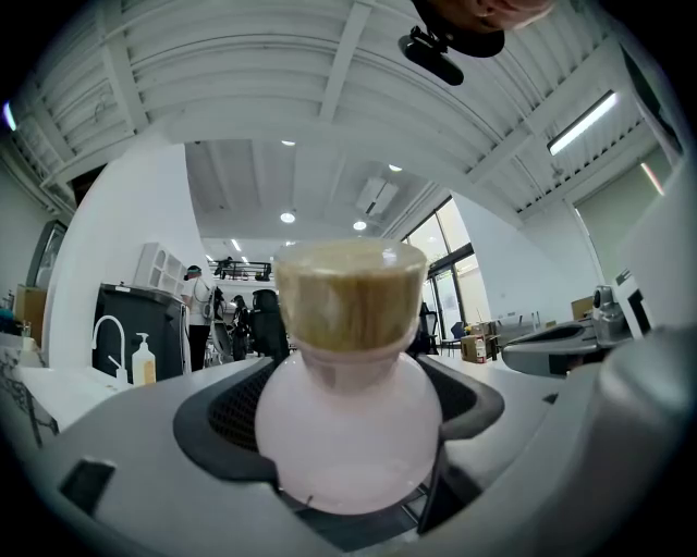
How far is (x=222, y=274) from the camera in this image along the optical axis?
576.8 centimetres

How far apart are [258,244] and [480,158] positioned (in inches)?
305.97

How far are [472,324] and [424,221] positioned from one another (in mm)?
3747

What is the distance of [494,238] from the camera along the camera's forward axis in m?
2.828

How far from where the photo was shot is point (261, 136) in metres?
1.016

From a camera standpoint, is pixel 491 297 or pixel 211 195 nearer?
pixel 491 297

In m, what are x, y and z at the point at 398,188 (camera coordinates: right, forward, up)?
(1.671, 5.001, 3.044)

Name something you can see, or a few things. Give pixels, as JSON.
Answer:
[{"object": "bottle", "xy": [350, 435]}]

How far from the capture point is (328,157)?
14.639 feet

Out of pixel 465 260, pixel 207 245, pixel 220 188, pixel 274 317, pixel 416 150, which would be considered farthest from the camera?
pixel 207 245

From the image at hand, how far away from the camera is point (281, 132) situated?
1.026m

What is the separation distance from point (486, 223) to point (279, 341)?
4442mm

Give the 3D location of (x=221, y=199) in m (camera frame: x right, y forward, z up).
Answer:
(-4.848, 5.052, 3.065)

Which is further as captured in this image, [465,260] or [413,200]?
[413,200]

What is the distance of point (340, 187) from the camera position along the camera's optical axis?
5.579 m

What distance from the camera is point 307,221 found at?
6878 mm

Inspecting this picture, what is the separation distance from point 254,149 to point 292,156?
1223 mm

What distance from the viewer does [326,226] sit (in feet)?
23.706
